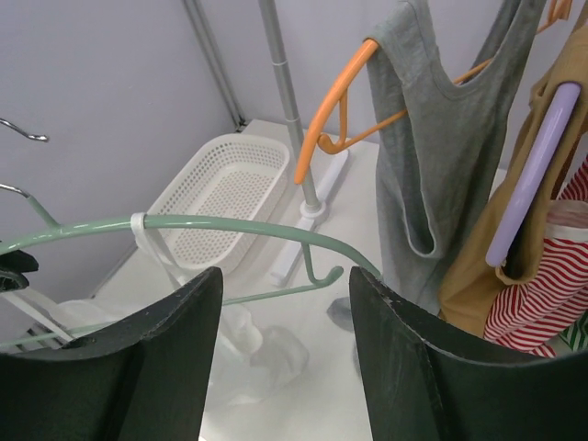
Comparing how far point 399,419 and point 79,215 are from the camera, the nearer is point 399,419.
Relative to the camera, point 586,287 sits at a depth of 35.5 centimetres.
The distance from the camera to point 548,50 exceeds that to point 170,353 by 46.7 centimetres.
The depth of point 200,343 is 11.1 centimetres.
